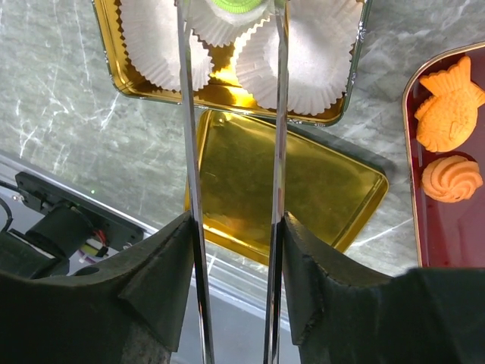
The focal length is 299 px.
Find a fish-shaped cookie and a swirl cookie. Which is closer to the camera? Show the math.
Fish-shaped cookie: at (449, 109), depth ≈ 19.6 cm
Swirl cookie: at (451, 179), depth ≈ 22.5 cm
Comparison: 19.6 < 22.5
Answer: fish-shaped cookie
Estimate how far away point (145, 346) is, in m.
0.079
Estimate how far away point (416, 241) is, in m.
0.266
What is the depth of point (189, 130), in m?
0.135
